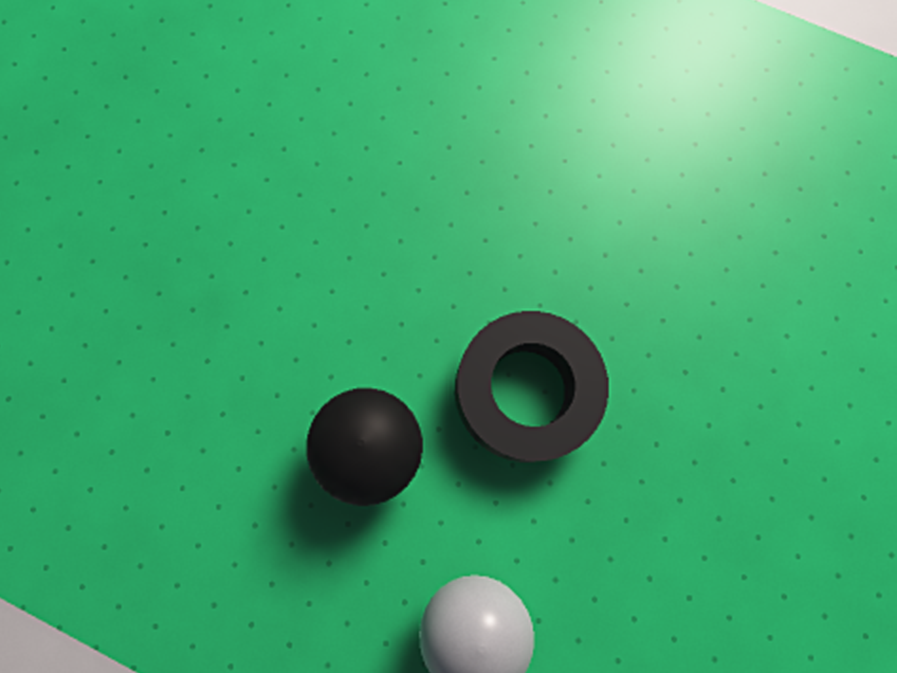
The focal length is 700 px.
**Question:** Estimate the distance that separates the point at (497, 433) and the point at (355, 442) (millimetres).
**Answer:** 57

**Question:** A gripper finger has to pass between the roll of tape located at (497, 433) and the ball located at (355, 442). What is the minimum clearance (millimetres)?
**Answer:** 17

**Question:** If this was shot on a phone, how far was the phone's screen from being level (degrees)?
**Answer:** 12

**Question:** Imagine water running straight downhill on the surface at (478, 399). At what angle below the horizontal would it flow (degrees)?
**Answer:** 0

